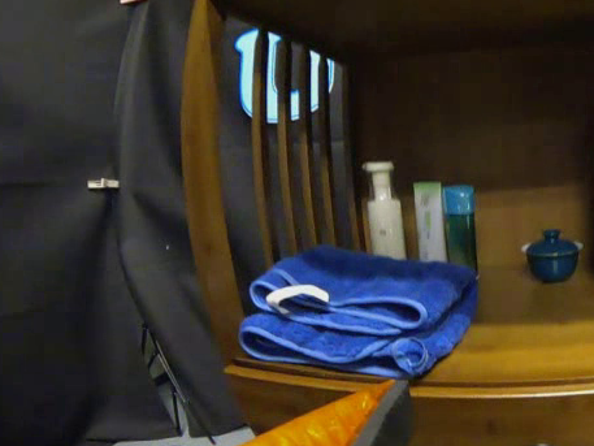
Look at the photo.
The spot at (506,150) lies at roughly 53.3 cm from the camera.
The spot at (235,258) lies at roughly 123.2 cm from the camera.
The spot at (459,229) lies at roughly 47.8 cm from the camera.
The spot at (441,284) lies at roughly 33.8 cm from the camera.
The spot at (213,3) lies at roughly 35.4 cm from the camera.
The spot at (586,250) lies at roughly 48.7 cm from the camera.
